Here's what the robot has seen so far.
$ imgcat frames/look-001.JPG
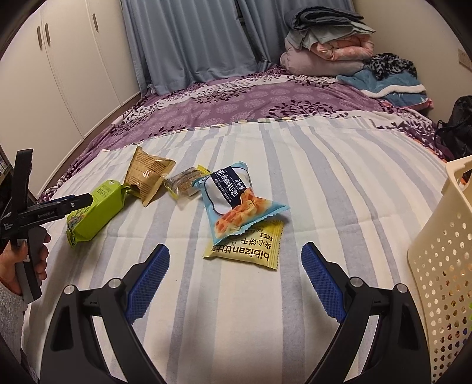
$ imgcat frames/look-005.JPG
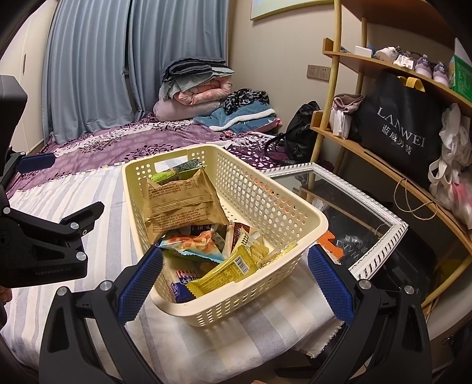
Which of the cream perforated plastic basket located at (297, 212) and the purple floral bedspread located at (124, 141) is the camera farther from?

The purple floral bedspread.

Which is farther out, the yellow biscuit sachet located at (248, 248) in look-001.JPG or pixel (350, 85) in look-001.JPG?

Pixel (350, 85) in look-001.JPG, I'd say.

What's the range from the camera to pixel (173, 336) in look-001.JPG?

Depth: 12.1cm.

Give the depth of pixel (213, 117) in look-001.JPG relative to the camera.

Estimated at 66.9cm.

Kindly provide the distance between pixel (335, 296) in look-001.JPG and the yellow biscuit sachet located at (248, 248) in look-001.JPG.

It comes to 10.5cm.

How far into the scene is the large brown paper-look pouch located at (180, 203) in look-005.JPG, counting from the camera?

20.0cm or so.

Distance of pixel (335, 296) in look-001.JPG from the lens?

Pixel (335, 296) in look-001.JPG sits about 6.5cm away.

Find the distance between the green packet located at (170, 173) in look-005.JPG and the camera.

Roughly 24.1cm.

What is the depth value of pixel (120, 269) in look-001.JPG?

It's about 18.2cm away.

